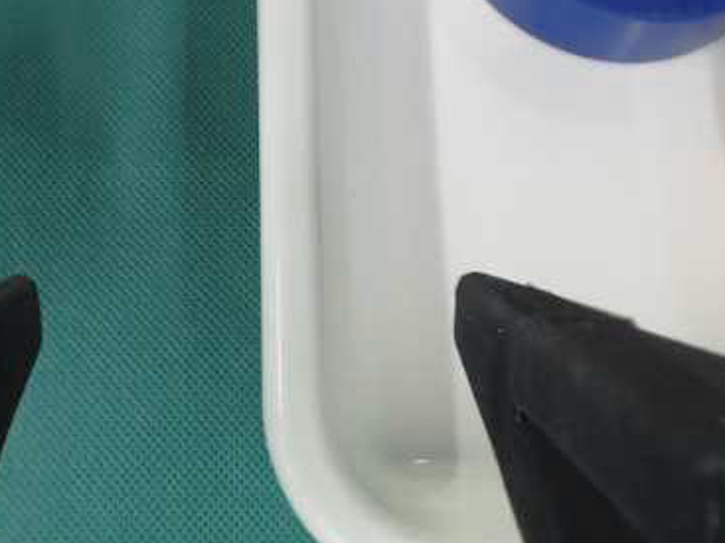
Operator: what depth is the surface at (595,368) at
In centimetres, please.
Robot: 11.3 cm.
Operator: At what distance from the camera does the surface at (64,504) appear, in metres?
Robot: 0.233 m.
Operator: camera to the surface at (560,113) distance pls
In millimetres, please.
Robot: 270 mm.
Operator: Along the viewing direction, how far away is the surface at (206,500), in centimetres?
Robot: 23.7 cm.
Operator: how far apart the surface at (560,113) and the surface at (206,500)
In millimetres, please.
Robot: 108 mm.
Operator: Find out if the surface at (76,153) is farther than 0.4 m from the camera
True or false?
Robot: False.
